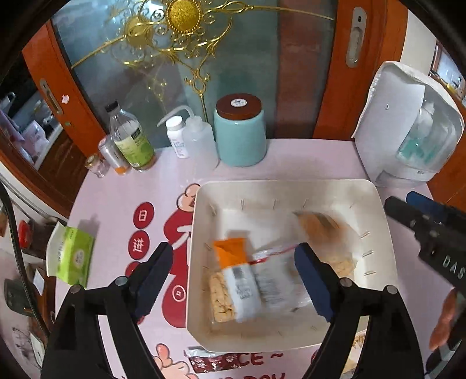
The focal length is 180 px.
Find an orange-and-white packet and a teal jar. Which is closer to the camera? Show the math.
Orange-and-white packet: pixel (236, 271), depth ~ 24.4 cm
Teal jar: pixel (240, 137), depth ~ 32.2 cm
Compare the depths: 24.4 < 32.2
Closer: orange-and-white packet
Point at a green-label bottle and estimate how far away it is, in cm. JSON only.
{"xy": [131, 140], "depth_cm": 33.3}
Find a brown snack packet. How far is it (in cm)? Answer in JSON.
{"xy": [320, 227], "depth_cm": 26.2}
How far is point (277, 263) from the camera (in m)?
0.246
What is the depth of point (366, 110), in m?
0.298
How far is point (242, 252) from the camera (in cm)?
26.5
